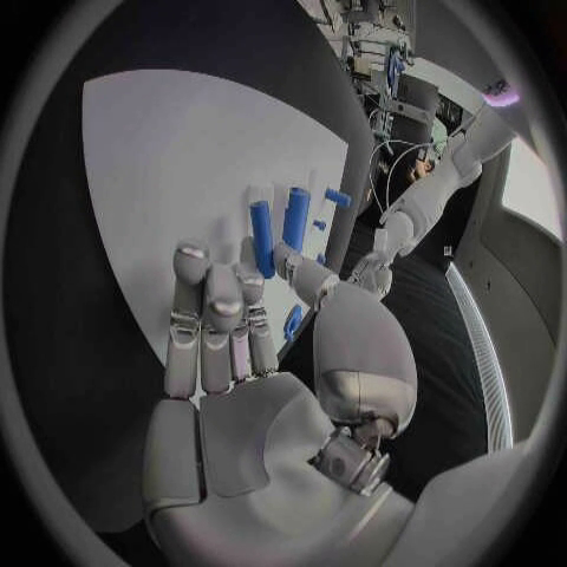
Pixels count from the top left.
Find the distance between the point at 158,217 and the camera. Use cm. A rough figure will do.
approx. 8 centimeters

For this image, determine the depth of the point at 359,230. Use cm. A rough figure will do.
approx. 223 centimeters

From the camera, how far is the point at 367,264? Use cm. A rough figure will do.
approx. 41 centimeters

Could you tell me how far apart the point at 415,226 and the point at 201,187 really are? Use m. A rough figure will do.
approx. 0.47 meters

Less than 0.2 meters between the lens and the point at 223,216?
yes

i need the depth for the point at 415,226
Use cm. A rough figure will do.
approx. 31 centimeters

